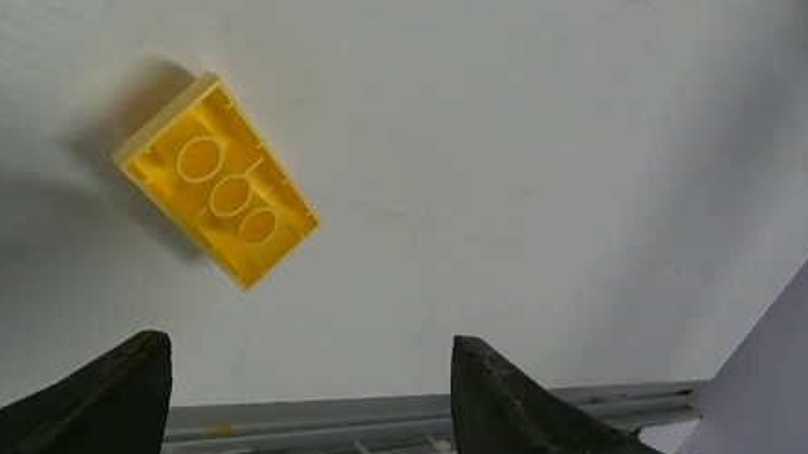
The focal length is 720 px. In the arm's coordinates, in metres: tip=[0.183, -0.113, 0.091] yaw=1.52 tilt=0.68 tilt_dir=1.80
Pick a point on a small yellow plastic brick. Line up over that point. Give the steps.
Small yellow plastic brick: at (198, 160)
Going straight down, the gripper lands at: (176, 217)
Offset right in the picture ≈ 0.008 m
Offset up in the picture ≈ 0.013 m
Picture right, in the arm's axes = (cos(yaw), sin(yaw)) = (cos(1.52), sin(1.52)) = (0.051, 0.999)
Picture up, in the arm's axes = (-sin(yaw), cos(yaw)) = (-0.999, 0.051)
Move = offset right × picture right + offset up × picture up = 0.008 × (0.051, 0.999) + 0.013 × (-0.999, 0.051) = (-0.013, 0.009) m
Target = tip + move = (0.183, -0.113) + (-0.013, 0.009) = (0.170, -0.104) m
Distance to move = √((-0.013)² + 0.009²) = 0.016 m
Lined up before moving (within 0.02 m)? 0.016 < 0.02, so yes
